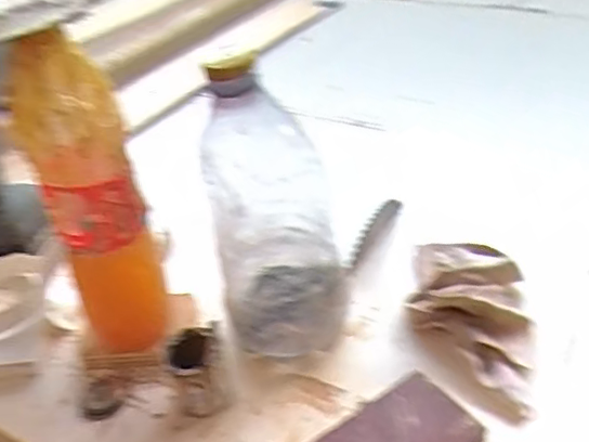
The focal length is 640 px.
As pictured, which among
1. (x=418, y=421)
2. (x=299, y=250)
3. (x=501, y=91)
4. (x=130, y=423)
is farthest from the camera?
(x=501, y=91)

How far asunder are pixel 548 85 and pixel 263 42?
0.718m

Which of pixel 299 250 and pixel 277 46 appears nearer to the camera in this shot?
pixel 299 250

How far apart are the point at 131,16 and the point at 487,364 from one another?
112.0cm

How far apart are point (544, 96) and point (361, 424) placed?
127.3 centimetres

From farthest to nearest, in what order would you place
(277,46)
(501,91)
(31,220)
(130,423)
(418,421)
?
(501,91), (277,46), (31,220), (130,423), (418,421)

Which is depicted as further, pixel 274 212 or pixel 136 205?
pixel 274 212

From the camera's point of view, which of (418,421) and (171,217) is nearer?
(418,421)

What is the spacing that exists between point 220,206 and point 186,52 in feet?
2.323

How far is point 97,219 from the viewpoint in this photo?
514mm

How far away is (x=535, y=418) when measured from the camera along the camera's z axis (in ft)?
1.692

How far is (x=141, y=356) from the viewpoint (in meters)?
0.600

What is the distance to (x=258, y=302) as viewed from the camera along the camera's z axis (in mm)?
571

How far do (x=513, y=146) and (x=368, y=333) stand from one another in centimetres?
116.1

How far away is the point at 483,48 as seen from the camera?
1431mm

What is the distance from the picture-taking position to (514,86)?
1528mm

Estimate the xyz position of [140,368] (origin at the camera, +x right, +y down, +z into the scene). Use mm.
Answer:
(-144, 139, 604)

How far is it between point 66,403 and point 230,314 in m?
0.171

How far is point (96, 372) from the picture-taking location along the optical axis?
61.0 centimetres

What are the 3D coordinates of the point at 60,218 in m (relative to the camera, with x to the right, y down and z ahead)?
(-0.188, -0.002, 0.520)

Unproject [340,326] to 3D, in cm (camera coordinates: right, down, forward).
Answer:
(4.3, 9.9, 59.5)

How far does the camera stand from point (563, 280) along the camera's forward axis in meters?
0.625

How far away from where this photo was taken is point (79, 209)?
509 millimetres
